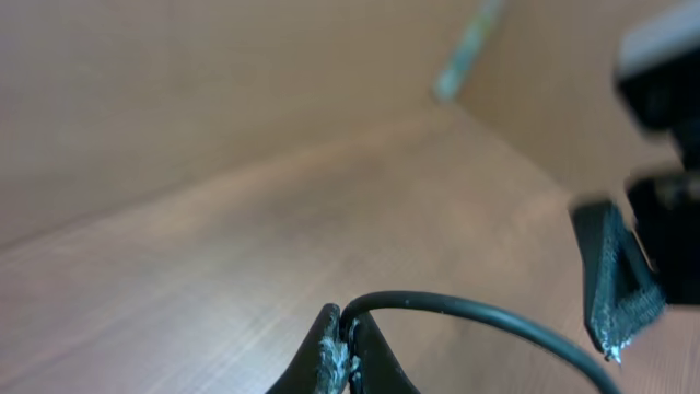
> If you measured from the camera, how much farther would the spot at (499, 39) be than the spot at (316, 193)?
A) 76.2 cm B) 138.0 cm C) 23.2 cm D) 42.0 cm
C) 23.2 cm
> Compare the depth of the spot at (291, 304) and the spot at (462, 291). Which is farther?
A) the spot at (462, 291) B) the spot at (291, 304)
A) the spot at (462, 291)
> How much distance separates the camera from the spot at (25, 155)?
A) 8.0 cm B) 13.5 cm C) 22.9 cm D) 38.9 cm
D) 38.9 cm
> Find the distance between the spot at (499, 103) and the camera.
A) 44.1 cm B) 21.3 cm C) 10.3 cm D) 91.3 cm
D) 91.3 cm
